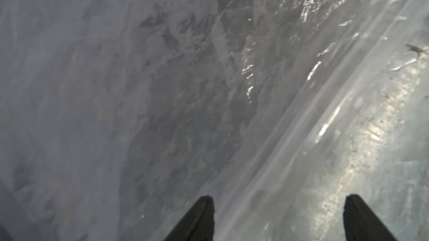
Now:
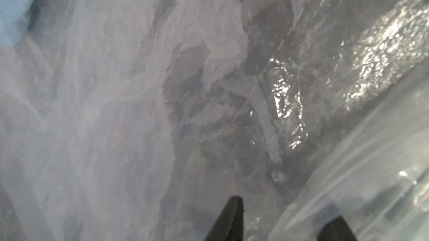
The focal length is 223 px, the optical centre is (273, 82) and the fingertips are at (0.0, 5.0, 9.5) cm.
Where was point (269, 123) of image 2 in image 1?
[227, 53]
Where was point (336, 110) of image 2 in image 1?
[282, 41]
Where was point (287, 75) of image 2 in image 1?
[243, 14]
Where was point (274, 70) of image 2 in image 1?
[232, 10]
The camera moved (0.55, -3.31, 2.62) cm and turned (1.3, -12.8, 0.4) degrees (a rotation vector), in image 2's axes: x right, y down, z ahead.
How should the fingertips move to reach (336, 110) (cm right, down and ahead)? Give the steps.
Same point in image 1: (282, 41)
Lens distortion: small, but non-square pixels can throw off triangulation
Estimated depth ≈ 10.7 cm
Right of the camera = (x − centre x) × depth ÷ focal length = (336 − 273) × 10.7 ÷ 223 = 3.0 cm
Down from the camera = (y − centre y) × depth ÷ focal length = (110 − 82) × 10.7 ÷ 223 = 1.3 cm
Offset = (right, down, depth) − fingertips = (3.0, 1.3, 10.7) − (0.0, 5.0, 9.5) = (3.0, -3.7, 1.2) cm
Would the fingertips close on that exact spot? no
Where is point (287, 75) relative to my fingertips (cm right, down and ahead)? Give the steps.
Same point in image 1: (243, 14)
Lens distortion: small, but non-square pixels can throw off triangulation
Estimated depth ≈ 11.4 cm
Right of the camera = (x − centre x) × depth ÷ focal length = (287 − 273) × 11.4 ÷ 223 = 0.7 cm
Down from the camera = (y − centre y) × depth ÷ focal length = (75 − 82) × 11.4 ÷ 223 = -0.4 cm
Offset = (right, down, depth) − fingertips = (0.7, -0.4, 11.4) − (0.0, 5.0, 9.5) = (0.7, -5.4, 1.9) cm
Would the fingertips close on that exact spot? no
